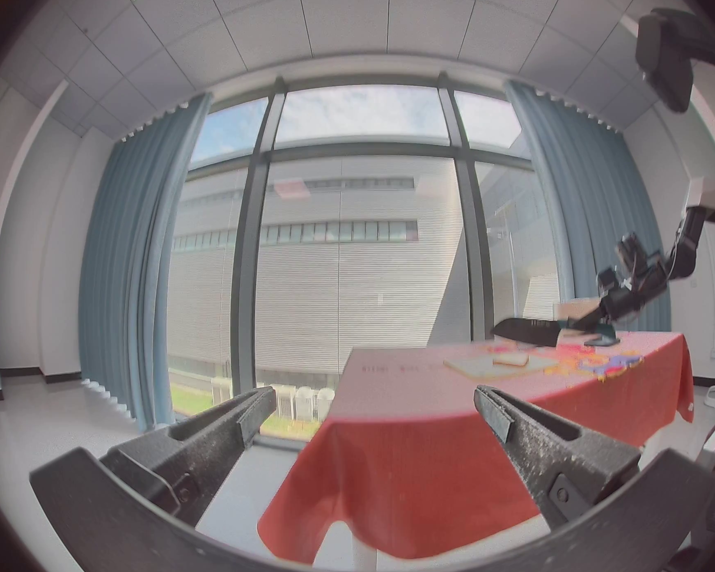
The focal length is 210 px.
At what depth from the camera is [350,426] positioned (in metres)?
0.240

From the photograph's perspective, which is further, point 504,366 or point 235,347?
point 235,347

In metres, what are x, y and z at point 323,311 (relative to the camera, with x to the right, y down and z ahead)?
(-0.210, 0.154, 1.317)

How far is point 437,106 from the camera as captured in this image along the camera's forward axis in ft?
4.572

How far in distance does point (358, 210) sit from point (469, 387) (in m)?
1.246

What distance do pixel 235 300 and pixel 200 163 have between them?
1271 millimetres

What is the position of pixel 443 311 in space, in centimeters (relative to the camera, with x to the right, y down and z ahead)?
(53.2, 15.9, 127.4)

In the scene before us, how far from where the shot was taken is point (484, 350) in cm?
65.1

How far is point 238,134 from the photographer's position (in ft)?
4.648

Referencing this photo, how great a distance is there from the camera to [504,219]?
1274mm

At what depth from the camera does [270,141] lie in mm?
1394

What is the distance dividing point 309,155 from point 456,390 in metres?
1.618

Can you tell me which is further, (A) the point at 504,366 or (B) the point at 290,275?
(B) the point at 290,275

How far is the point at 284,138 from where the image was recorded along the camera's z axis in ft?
4.760

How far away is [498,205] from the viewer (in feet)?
4.220

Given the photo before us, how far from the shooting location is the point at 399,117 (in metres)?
1.399

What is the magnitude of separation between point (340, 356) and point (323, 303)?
34.4cm

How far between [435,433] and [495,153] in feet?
6.097

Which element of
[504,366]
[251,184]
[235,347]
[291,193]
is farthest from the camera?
[291,193]

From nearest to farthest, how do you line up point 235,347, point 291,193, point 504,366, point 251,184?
1. point 504,366
2. point 235,347
3. point 251,184
4. point 291,193

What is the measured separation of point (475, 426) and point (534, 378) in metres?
0.213

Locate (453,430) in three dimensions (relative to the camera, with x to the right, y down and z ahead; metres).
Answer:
(0.125, 0.191, 0.232)
